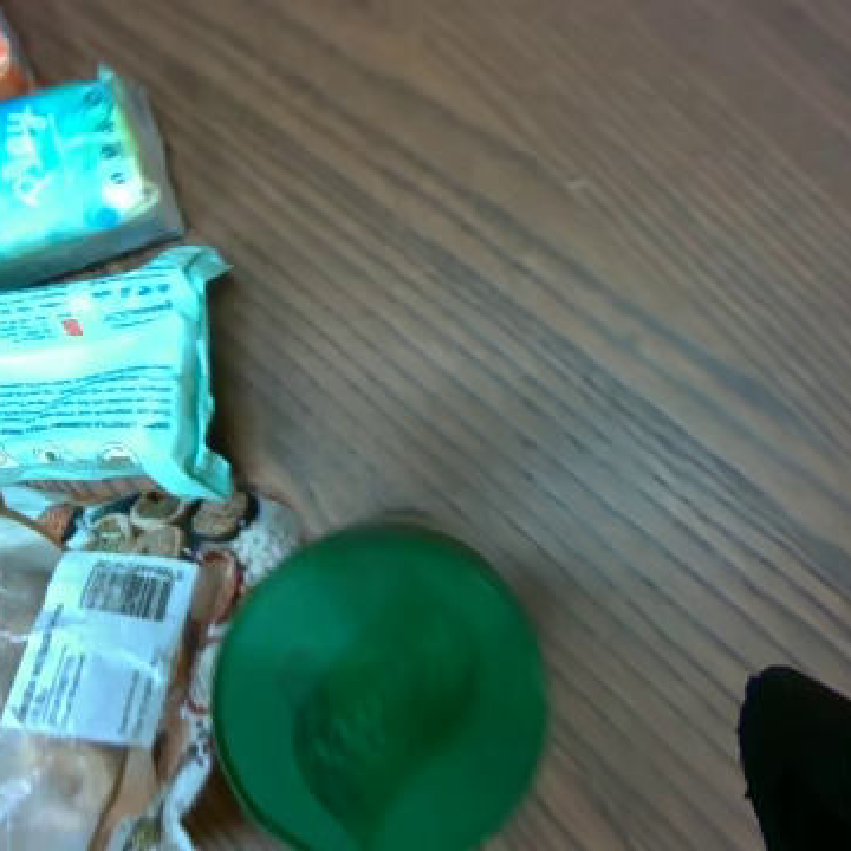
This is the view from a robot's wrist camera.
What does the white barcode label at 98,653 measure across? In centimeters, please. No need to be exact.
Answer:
4 cm
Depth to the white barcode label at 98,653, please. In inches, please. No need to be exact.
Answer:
8 in
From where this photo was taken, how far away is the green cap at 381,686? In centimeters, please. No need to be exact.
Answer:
15 cm
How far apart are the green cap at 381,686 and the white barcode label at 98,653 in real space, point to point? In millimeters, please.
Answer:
93 mm
